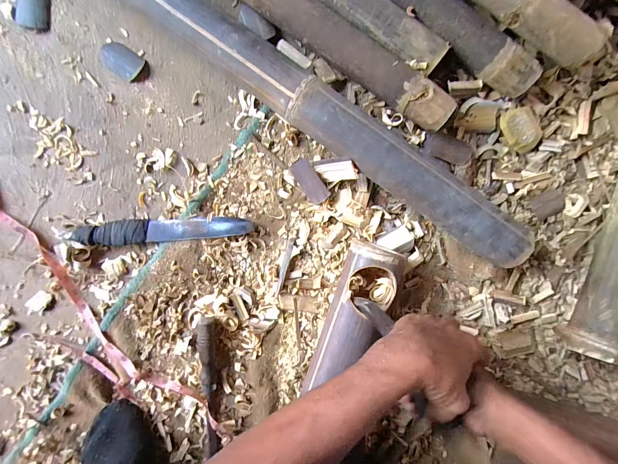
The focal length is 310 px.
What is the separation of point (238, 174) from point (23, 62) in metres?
0.347

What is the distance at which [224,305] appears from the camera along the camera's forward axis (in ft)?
1.529

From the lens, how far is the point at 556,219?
19.27 inches

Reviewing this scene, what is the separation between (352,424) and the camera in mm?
249

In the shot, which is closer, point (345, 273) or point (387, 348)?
point (387, 348)

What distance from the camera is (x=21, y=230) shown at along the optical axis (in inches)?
17.51

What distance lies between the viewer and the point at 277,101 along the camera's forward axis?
1.347 feet

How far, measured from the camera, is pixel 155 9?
394 millimetres

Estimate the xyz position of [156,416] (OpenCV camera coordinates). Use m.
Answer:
(-0.232, 0.281, 0.467)

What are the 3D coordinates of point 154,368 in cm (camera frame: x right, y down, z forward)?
(-23.6, 20.8, 46.7)

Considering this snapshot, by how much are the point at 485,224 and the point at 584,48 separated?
0.250 m

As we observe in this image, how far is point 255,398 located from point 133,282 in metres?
0.257

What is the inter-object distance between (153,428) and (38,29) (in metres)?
0.613

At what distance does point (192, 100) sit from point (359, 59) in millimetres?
252

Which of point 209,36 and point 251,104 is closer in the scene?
point 209,36

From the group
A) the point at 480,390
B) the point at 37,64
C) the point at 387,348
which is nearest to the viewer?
the point at 387,348

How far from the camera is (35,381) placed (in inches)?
17.92

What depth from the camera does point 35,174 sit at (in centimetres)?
45.3

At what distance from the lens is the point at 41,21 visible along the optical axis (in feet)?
1.461

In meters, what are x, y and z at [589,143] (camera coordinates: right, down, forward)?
(0.441, -0.139, 0.481)

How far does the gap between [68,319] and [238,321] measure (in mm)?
255

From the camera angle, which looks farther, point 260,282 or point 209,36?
point 260,282

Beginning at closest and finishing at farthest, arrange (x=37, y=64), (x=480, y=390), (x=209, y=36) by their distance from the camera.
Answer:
1. (x=480, y=390)
2. (x=209, y=36)
3. (x=37, y=64)
